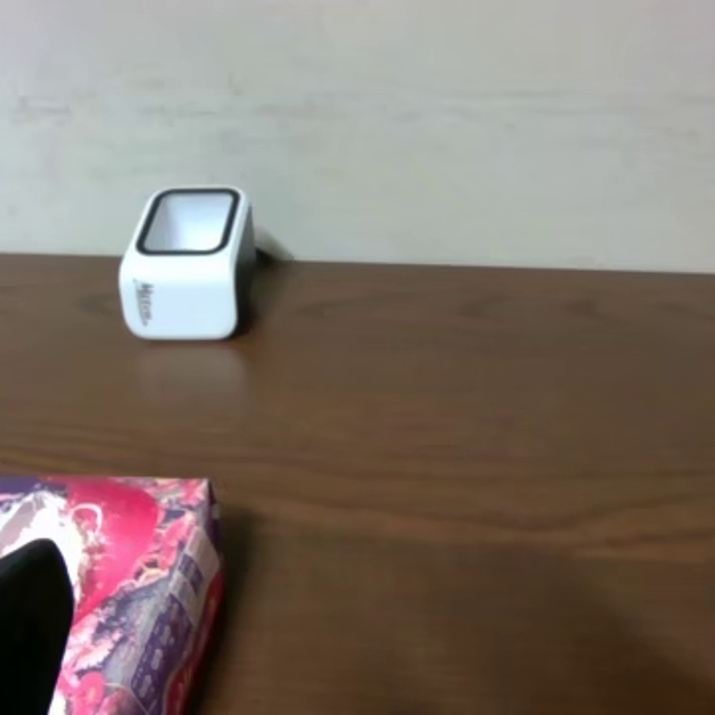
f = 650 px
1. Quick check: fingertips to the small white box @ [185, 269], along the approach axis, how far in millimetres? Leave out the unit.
377
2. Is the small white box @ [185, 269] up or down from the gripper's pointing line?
down
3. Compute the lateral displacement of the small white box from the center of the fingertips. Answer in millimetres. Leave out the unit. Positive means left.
144
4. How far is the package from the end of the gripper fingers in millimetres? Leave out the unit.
186
